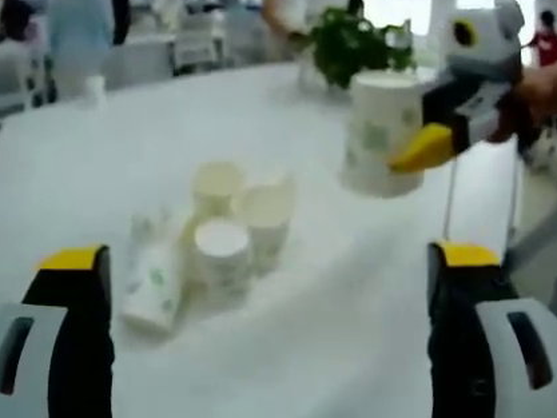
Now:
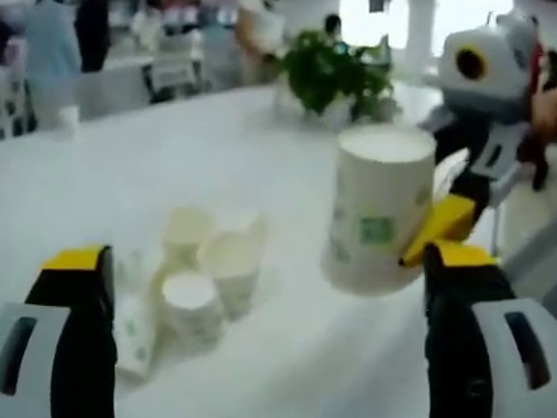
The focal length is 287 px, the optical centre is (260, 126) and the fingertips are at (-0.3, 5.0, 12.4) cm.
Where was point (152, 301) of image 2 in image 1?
[183, 249]
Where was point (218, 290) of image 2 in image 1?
[251, 239]
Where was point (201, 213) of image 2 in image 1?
[231, 167]
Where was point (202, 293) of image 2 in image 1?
[235, 240]
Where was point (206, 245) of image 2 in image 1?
[238, 197]
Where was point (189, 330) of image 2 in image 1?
[217, 280]
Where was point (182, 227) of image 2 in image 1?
[213, 180]
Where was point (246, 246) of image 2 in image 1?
[276, 202]
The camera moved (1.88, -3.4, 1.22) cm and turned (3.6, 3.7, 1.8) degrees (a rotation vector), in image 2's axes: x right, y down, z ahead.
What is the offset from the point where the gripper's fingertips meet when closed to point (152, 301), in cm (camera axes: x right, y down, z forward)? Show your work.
In image 1: (183, 249)
Lens distortion: too large to triangulate
Depth: about 24.5 cm
Right of the camera: about -11.4 cm
Down from the camera: about 18.5 cm
From the fingertips = (right, down, depth) - fingertips = (-11.4, 18.5, 24.5) - (-0.3, 5.0, 12.4) = (-11.1, 13.5, 12.1) cm
Would closing now pinch that exact spot? no
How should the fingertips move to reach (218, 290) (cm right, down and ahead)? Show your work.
In image 1: (251, 239)
Lens distortion: too large to triangulate
Depth: about 26.0 cm
Right of the camera: about -4.4 cm
Down from the camera: about 17.1 cm
From the fingertips = (right, down, depth) - fingertips = (-4.4, 17.1, 26.0) - (-0.3, 5.0, 12.4) = (-4.1, 12.1, 13.6) cm
Would closing now pinch that exact spot? no
